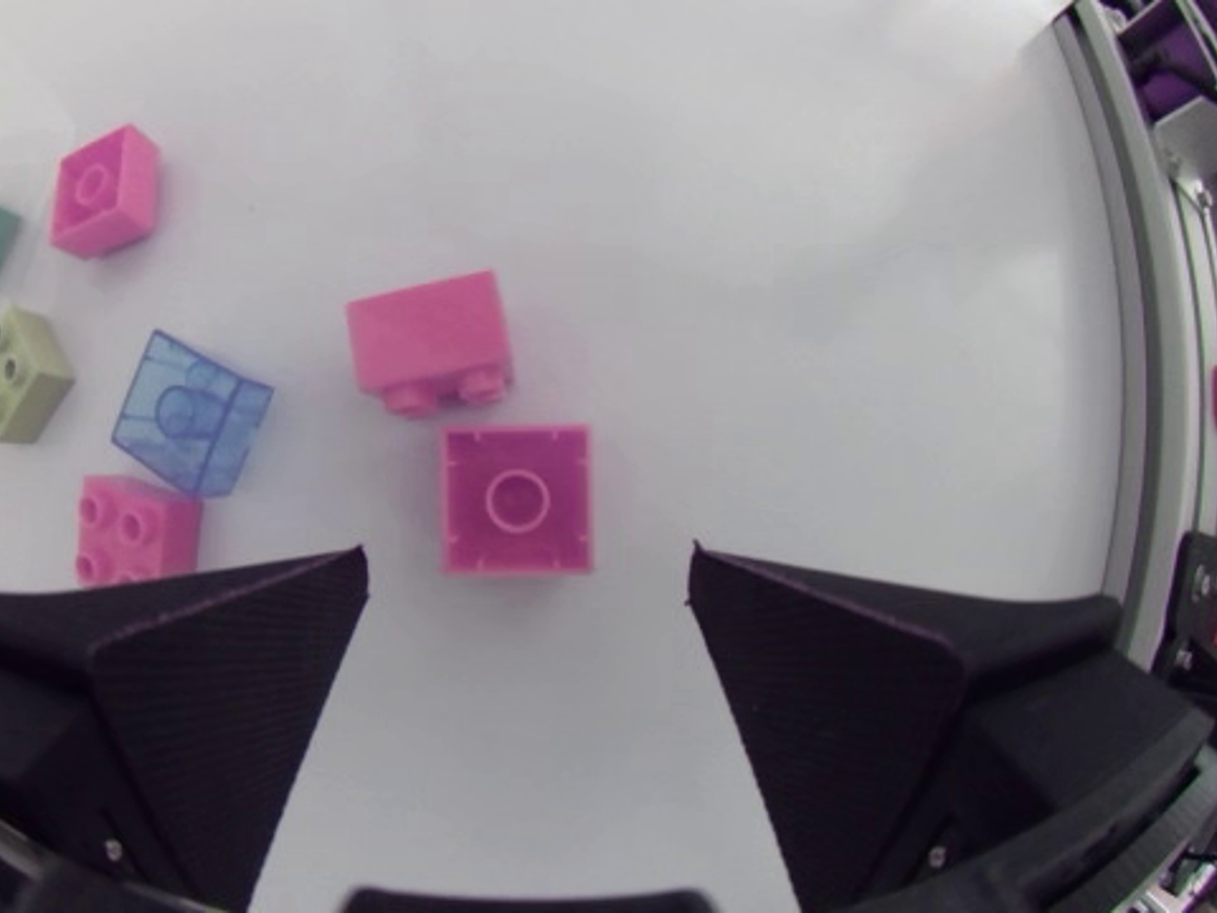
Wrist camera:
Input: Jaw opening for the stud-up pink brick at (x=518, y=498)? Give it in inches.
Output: The stud-up pink brick at (x=518, y=498) is approximately 1.2 inches in width.
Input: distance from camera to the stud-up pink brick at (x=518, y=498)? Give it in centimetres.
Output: The distance from the camera to the stud-up pink brick at (x=518, y=498) is 12.2 centimetres.
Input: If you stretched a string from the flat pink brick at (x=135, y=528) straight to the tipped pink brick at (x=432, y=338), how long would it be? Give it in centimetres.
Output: Measured point to point, the flat pink brick at (x=135, y=528) and the tipped pink brick at (x=432, y=338) are 9.4 centimetres apart.
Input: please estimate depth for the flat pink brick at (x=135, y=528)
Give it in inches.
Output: Seen from the camera, the flat pink brick at (x=135, y=528) lies at a depth of 4.8 inches.
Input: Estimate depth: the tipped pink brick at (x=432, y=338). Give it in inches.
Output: Measured from the camera, the tipped pink brick at (x=432, y=338) is 4.4 inches away.
